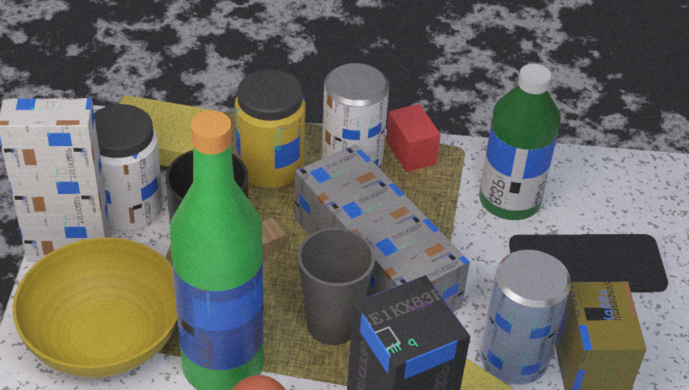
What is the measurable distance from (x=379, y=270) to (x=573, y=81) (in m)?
1.778

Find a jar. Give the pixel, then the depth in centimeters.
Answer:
[270, 127], 121.2 centimeters

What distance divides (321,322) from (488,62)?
5.933 ft

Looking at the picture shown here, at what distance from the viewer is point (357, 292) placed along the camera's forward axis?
1081mm

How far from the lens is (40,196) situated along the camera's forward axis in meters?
1.131

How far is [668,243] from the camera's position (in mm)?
1252

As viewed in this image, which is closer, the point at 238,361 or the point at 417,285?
the point at 417,285

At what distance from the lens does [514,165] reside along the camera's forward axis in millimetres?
1209

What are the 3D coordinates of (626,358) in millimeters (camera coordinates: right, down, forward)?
(248, 144, 1057)

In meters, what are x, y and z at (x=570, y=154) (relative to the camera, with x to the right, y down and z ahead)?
(0.252, -0.045, 1.339)

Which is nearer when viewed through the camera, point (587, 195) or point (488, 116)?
point (587, 195)

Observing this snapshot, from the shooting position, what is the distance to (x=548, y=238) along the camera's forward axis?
123.9 centimetres

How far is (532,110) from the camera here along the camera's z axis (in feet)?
3.848

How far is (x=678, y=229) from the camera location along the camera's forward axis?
126.7 centimetres

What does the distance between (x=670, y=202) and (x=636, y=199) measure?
0.037m

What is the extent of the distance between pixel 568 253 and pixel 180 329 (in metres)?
0.413

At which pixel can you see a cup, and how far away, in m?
(335, 266), 1.137 m

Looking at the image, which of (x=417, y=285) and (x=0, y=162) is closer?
(x=417, y=285)

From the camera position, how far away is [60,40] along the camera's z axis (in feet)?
9.267
